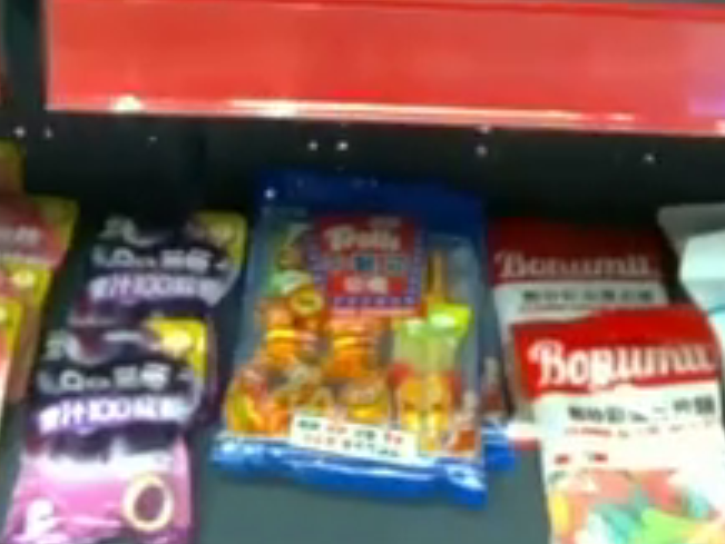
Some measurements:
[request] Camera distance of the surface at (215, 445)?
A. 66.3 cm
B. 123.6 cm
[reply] A
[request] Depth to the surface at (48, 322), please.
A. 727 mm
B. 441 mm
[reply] A
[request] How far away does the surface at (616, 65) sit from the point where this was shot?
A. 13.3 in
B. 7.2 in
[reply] A
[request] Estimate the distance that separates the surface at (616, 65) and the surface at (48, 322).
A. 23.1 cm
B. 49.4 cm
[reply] B
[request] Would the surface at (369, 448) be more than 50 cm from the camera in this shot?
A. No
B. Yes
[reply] B
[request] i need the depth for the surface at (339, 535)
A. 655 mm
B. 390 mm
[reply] A
